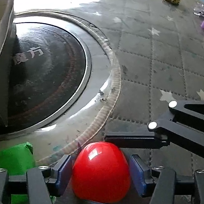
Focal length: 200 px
[request] Is the camera closer to the round hob near (52, 75) than to point (42, 171)?
[reply] no
[request] For this image, determine the depth of the green bag near (13, 159). Give it in millimeters. Roughly is fine.
[reply] 140 millimetres
[request] Which one is more in the foreground, point (194, 36) or point (174, 72)?
[reply] point (174, 72)
